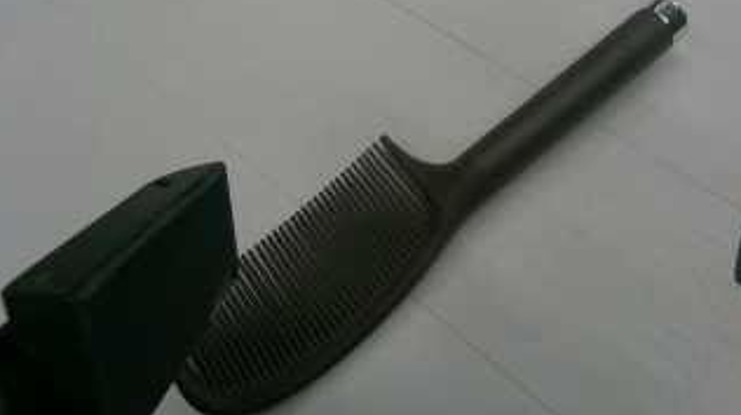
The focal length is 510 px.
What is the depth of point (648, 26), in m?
0.19
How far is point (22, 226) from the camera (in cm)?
19.7
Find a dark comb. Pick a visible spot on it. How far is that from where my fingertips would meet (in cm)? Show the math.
Where the fingertips would meet: at (477, 193), depth ≈ 11.2 cm
Dark comb: at (329, 273), depth ≈ 17.5 cm
Forward = object depth − fingertip depth = 17.5 − 11.2 = 6.3 cm
Right of the fingertips ≈ -4.6 cm
Down from the fingertips ≈ 3.2 cm
Total distance = √(forward² + right² + down²) = √(6.3² + (-4.6)² + 3.2²) = 8.4 cm
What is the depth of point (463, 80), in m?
0.20
